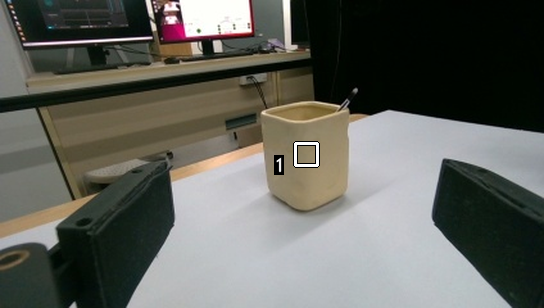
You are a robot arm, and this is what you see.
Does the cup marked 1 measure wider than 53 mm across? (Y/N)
Y.
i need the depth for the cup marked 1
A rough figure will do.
The z-distance from the camera to the cup marked 1 is 286 mm.
